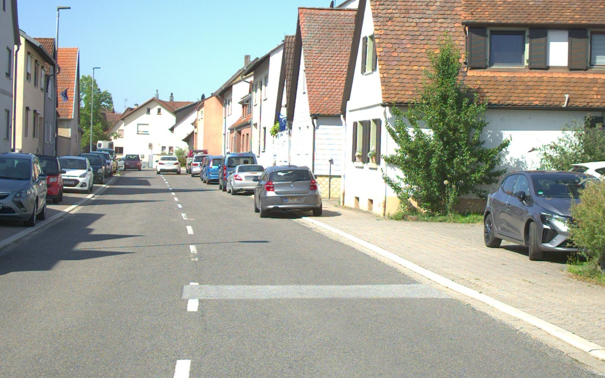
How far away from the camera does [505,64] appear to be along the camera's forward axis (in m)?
31.2

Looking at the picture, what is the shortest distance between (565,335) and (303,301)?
12.2ft

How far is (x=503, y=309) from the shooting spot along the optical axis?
39.6ft

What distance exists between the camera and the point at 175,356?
9.18 m

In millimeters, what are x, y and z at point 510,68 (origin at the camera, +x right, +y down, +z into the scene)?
(5796, -3340, 31086)

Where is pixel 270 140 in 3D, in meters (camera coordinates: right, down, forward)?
(-1.92, -2.85, 65.89)

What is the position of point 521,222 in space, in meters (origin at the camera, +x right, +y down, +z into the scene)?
(3.72, 0.57, 19.00)

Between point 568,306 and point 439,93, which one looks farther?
point 439,93

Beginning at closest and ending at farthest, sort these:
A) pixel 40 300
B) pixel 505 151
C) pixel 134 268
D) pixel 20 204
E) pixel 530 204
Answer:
pixel 40 300 → pixel 134 268 → pixel 530 204 → pixel 20 204 → pixel 505 151

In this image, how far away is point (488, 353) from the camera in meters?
9.46

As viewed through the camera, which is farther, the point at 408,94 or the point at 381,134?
the point at 381,134

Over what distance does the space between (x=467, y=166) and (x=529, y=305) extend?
16472 millimetres

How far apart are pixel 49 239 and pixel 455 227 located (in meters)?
9.66

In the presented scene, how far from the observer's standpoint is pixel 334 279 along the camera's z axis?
50.3ft

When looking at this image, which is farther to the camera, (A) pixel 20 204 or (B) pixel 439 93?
(B) pixel 439 93

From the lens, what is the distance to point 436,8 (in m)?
32.5

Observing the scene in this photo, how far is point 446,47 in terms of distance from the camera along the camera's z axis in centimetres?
3174

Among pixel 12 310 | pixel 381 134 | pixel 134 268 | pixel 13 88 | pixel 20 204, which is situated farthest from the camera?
pixel 13 88

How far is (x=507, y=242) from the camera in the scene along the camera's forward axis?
20.0 metres

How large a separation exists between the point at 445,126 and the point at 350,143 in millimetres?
15010

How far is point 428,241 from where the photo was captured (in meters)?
21.7

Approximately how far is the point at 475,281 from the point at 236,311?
4128 millimetres

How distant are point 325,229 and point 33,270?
10443 millimetres
